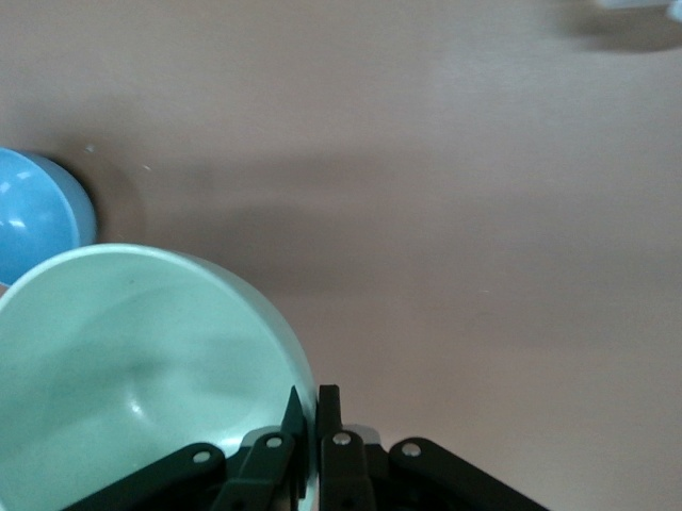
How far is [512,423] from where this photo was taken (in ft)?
1.32

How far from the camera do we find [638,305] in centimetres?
34.8

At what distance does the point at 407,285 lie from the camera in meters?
0.38

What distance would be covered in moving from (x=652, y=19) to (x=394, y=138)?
193mm

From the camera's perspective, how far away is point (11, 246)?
1.337 feet

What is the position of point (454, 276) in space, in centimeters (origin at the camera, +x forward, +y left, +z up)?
(36.9, -9.9, -1.7)

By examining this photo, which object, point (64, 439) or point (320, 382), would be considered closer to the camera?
point (64, 439)

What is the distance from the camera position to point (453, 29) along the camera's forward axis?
1.006 ft

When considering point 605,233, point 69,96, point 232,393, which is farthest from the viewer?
point 69,96

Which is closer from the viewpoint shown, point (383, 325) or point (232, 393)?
point (232, 393)

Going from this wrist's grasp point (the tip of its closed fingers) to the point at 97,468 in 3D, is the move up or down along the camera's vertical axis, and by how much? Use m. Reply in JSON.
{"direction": "down", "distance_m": 0.029}

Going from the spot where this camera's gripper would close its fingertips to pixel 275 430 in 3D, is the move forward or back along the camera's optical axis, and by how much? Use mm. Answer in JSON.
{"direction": "back", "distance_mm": 39}

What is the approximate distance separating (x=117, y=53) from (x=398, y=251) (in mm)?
302

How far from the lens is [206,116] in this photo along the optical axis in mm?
362

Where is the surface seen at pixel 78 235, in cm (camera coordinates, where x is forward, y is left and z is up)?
(37.3, 24.2, 2.0)

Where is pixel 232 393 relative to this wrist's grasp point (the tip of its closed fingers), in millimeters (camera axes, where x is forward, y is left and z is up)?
(24, 40, -2)

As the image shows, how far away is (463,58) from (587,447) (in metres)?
0.38

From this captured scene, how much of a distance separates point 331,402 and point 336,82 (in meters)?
0.27

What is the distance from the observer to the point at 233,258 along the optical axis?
1.320ft

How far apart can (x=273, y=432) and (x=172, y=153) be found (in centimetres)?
32.8

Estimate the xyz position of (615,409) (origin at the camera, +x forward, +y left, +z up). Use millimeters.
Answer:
(381, -254, -142)

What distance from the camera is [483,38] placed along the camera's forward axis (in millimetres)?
305

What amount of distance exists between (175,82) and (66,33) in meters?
0.11

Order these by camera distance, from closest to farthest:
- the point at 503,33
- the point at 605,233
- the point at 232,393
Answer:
the point at 232,393 < the point at 503,33 < the point at 605,233

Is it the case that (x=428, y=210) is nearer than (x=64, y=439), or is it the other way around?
(x=64, y=439)

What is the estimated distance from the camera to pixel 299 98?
343mm

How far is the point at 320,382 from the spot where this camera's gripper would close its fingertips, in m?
0.27
